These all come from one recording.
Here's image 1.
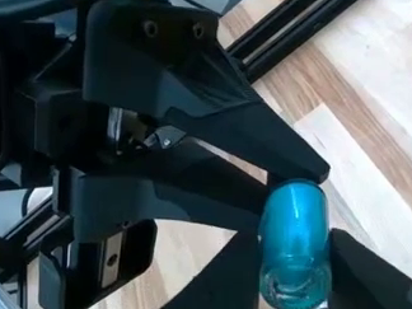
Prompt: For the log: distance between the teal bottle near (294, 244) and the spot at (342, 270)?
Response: 14 mm.

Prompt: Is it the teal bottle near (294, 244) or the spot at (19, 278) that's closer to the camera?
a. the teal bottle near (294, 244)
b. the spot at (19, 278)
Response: a

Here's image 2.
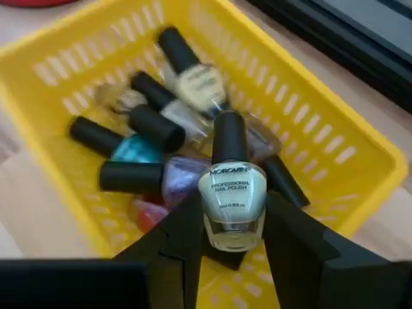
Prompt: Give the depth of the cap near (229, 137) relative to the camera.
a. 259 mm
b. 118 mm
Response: b

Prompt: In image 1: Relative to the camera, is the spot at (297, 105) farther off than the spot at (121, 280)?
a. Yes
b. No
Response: a

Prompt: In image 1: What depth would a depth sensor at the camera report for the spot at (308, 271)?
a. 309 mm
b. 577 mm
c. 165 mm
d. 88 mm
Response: d

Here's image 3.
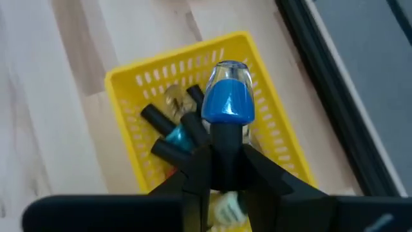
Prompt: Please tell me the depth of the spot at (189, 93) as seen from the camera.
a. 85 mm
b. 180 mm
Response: b

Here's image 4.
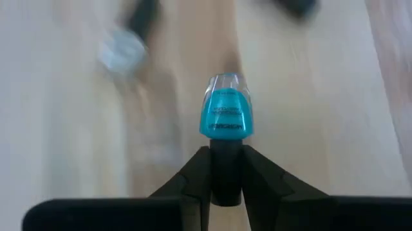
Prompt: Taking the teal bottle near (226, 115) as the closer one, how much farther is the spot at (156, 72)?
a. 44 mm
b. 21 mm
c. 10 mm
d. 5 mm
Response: a

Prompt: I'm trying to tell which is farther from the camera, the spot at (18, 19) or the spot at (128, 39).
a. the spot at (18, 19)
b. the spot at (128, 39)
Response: a

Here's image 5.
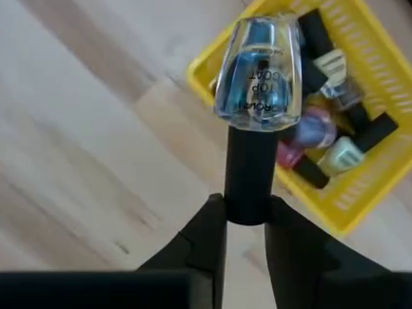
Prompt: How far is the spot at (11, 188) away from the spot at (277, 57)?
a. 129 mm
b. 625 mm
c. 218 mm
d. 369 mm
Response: c

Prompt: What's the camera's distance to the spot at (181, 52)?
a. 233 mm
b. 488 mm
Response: a

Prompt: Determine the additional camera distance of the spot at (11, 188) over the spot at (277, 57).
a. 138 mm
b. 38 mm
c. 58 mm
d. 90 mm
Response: a

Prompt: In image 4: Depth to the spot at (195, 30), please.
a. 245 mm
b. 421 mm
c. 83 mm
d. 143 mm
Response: d

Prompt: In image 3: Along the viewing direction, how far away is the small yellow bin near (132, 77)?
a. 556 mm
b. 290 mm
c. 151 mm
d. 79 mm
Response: c

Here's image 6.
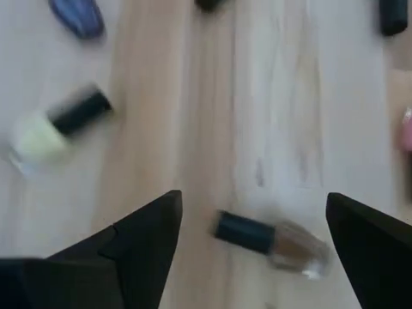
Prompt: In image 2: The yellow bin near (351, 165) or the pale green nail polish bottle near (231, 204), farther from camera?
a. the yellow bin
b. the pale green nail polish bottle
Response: a

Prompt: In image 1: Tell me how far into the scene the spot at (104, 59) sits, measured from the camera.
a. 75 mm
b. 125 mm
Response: b

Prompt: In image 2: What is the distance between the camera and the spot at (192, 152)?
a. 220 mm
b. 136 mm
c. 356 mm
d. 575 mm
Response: b

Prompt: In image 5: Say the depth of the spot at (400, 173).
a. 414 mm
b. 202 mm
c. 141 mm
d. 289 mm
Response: b

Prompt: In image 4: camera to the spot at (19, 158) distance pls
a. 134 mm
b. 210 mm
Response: a

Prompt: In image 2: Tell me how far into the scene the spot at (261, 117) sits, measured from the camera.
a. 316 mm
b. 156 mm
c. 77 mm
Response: b

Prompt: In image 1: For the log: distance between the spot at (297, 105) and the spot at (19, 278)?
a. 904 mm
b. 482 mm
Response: b

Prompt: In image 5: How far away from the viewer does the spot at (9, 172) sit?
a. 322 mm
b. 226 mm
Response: b

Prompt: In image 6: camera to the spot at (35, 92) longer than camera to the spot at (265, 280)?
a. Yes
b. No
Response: a

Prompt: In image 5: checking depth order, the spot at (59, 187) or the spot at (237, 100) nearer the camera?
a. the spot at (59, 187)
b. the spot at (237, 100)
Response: b

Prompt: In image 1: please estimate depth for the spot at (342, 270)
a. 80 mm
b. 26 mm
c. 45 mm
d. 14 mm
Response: a

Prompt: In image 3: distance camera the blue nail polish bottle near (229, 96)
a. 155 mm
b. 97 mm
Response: b

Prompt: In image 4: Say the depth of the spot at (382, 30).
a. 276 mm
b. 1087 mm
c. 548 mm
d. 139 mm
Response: d

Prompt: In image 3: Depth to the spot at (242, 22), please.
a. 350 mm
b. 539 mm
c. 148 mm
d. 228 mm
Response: d

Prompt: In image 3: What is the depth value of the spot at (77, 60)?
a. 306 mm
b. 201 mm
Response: b

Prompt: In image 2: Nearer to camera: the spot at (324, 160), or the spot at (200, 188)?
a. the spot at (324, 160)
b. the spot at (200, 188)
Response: b

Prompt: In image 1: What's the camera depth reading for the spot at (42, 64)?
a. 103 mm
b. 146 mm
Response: b

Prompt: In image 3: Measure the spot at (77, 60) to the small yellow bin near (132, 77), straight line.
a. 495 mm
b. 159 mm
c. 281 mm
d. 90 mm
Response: d

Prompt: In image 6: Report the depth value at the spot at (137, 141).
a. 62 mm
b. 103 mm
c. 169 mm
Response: c

